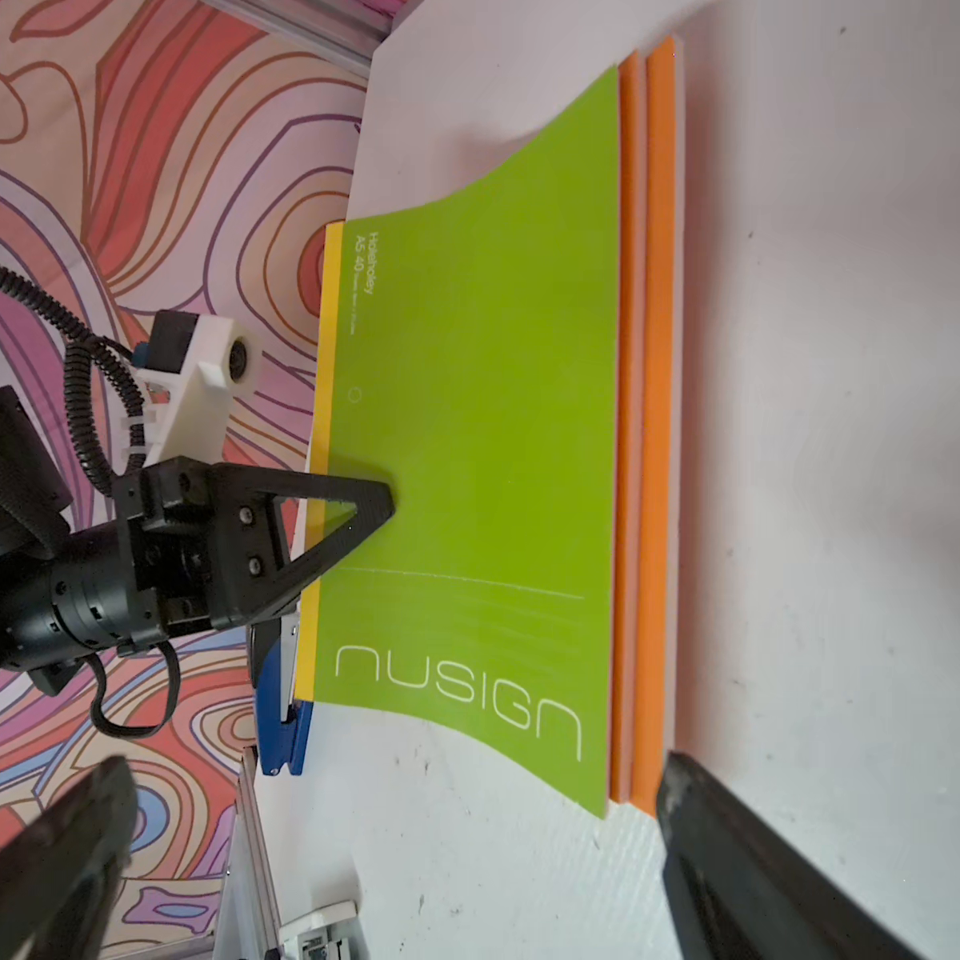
Q: Could you work out how far sideways the hand has to go to line up with the green cover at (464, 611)?
1. right 2.3 centimeters
2. left 2.3 centimeters
A: 1. right 2.3 centimeters
Q: The green cover — how far ahead of the fingertips along the approach axis?
1. 20.4 centimeters
2. 11.1 centimeters
3. 6.0 centimeters
A: 2. 11.1 centimeters
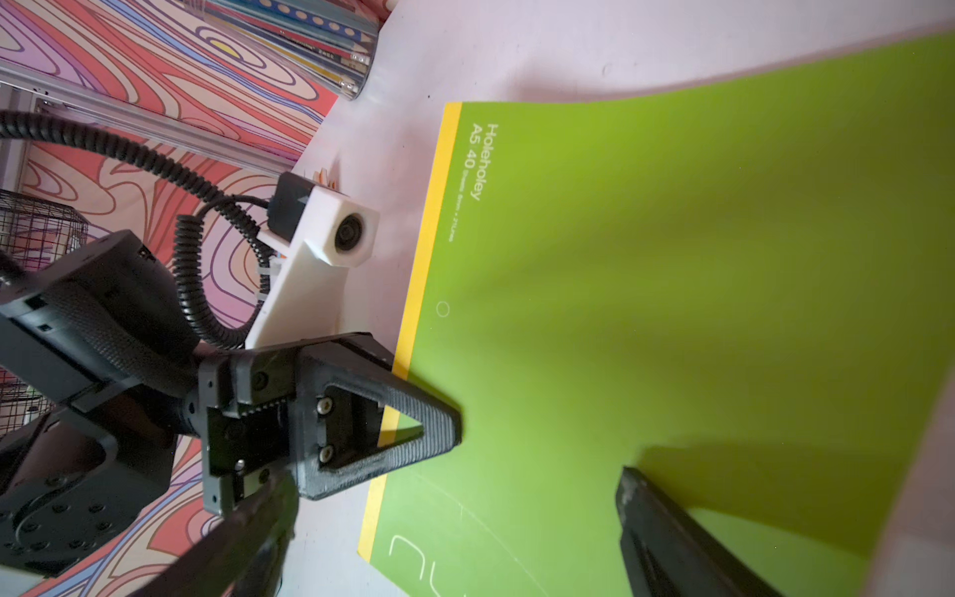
Q: Could you work out how far sideways the hand has to go to line up with the green cover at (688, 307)?
1. right 6.1 centimeters
2. left 6.1 centimeters
A: 1. right 6.1 centimeters
Q: The green cover — how far ahead of the fingertips along the approach axis?
1. 2.0 centimeters
2. 3.9 centimeters
A: 1. 2.0 centimeters
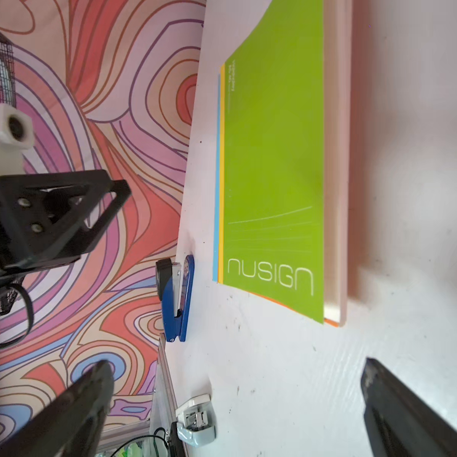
Q: Could you work out how far sideways the hand has to go to line up with the yellow strip?
1. left 2.3 centimeters
2. right 2.3 centimeters
A: 1. left 2.3 centimeters
Q: The blue stapler — how far ahead of the fingertips along the approach axis?
1. 180.9 centimeters
2. 97.8 centimeters
3. 28.6 centimeters
4. 52.9 centimeters
A: 3. 28.6 centimeters
